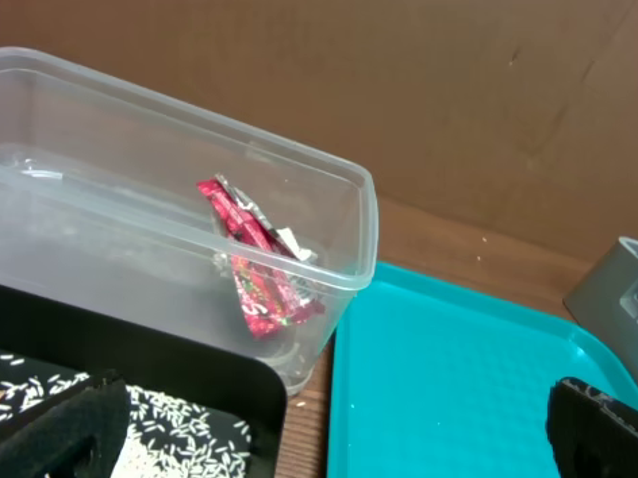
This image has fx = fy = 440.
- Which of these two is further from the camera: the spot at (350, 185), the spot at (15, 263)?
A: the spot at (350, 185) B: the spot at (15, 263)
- A
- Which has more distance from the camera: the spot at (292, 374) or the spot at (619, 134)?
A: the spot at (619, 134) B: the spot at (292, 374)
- A
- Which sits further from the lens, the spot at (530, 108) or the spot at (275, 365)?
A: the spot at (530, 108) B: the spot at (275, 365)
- A
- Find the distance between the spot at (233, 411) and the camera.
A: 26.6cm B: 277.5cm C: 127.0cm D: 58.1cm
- A
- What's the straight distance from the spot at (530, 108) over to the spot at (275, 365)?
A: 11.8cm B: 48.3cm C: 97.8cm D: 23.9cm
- B
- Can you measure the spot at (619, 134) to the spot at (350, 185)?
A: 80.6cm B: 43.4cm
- B
